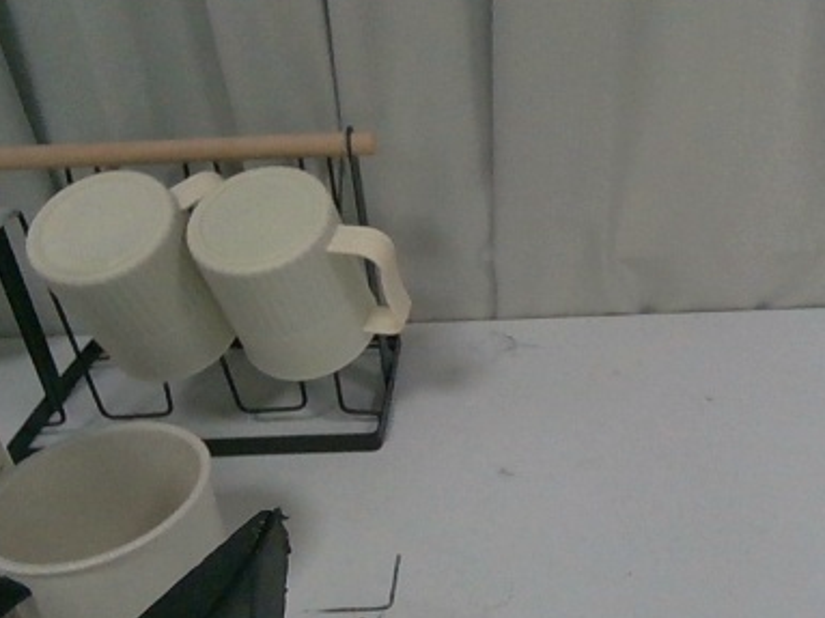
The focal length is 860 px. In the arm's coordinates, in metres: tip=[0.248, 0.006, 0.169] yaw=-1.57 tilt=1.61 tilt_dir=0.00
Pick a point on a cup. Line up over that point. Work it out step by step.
Cup: pixel (104, 517)
Going straight down, the gripper lands: below the picture
Gap right in the picture ≈ -0.226 m
Gap up in the picture ≈ 0.249 m
Picture right, in the arm's axes = (cos(yaw), sin(yaw)) = (cos(-1.57), sin(-1.57)) = (0.001, -1.000)
Picture up, in the arm's axes = (-sin(yaw), cos(yaw)) = (1.000, 0.001)
Move = gap right * picture right + gap up * picture up = -0.226 * (0.001, -1.000) + 0.249 * (1.000, 0.001) = (0.249, 0.226) m
New position = tip + move = (0.248, 0.006) + (0.249, 0.226) = (0.497, 0.232) m
Length of the move = sqrt(0.249^2 + 0.226^2) = 0.336 m
Already lined up (within 0.02 m)? 0.336 >= 0.02, so no
